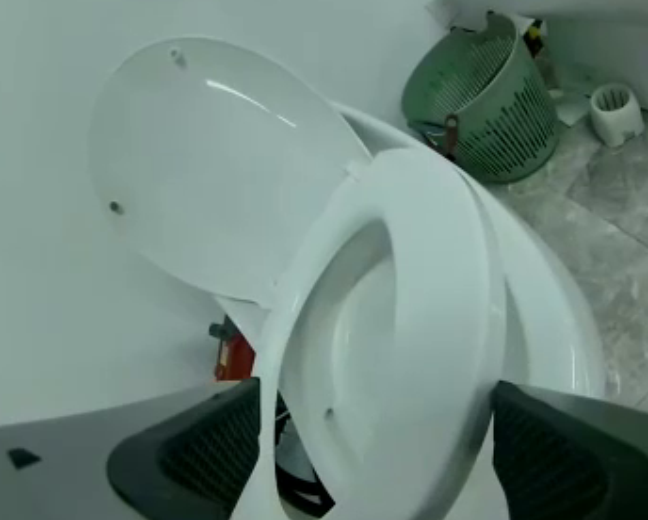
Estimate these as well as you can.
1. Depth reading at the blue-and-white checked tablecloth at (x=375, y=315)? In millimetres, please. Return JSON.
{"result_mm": null}
2. Give the pixel coordinates of the lid. Return JSON.
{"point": [204, 166]}
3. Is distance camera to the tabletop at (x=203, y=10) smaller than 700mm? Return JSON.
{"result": null}
